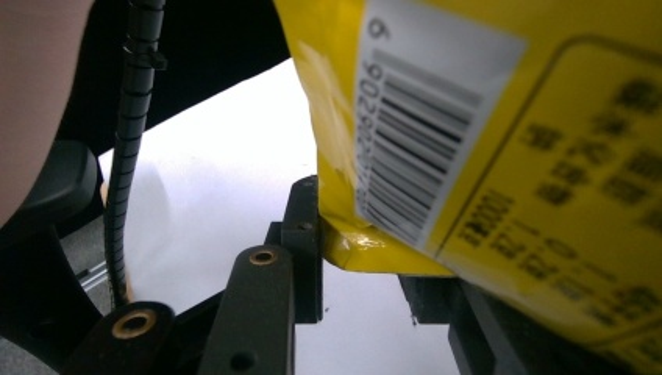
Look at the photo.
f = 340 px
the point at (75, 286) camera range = 30.3 cm
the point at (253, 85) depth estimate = 40.0 cm
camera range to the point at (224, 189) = 29.0 cm
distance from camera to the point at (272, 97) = 37.3 cm
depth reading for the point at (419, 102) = 4.7 cm
